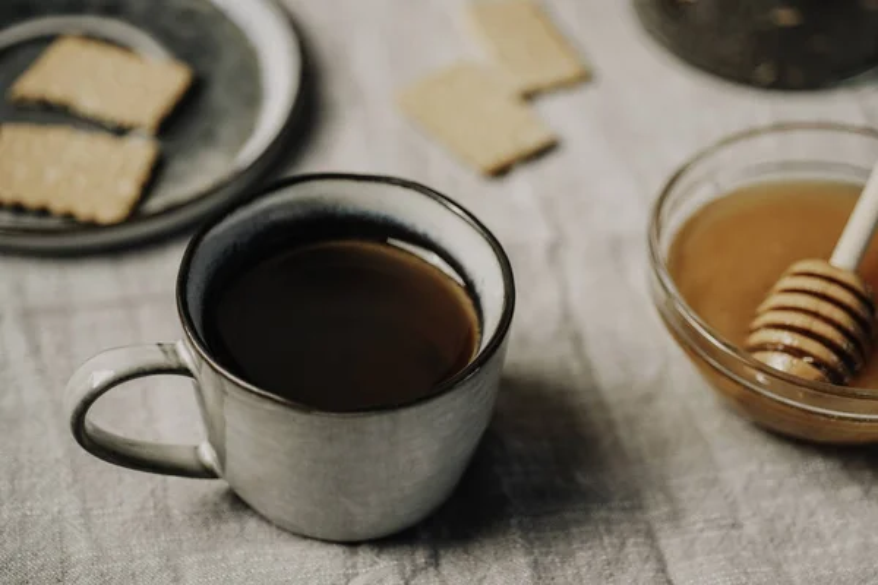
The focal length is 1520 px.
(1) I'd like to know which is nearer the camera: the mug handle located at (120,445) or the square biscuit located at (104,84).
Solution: The mug handle is nearer the lens.
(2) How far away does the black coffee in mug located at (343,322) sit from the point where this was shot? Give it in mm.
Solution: It's 418 mm away.
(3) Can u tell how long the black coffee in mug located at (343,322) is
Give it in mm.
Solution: It measures roughly 74 mm.
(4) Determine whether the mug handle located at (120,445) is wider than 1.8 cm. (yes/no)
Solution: yes
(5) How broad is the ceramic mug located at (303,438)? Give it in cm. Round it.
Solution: Approximately 9 cm.
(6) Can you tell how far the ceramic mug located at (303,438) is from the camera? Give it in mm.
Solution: 370 mm from the camera.
